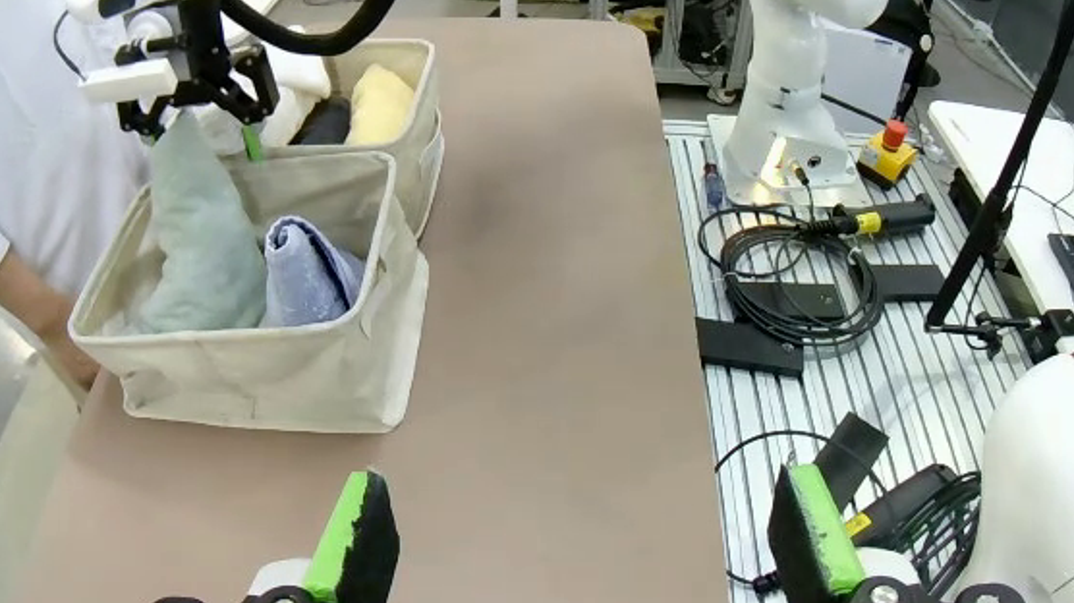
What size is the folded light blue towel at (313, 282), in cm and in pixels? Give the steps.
True size ≈ 7.0 cm
Opposite edges: (313, 322), (315, 226)
Size in pixels = sqrt((315 - 313)^2 + (322 - 226)^2) = 96 px
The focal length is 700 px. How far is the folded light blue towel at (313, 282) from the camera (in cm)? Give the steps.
Distance from the camera = focal length * true size / size in pixels = 700 * 7.0 / 96 = 51.0 cm
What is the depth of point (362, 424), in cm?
56.6
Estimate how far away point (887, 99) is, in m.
2.233
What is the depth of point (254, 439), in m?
0.562
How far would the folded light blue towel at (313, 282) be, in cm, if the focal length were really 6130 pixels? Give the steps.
Distance from the camera = focal length * true size / size in pixels = 6130 * 7.0 / 96 = 447.0 cm
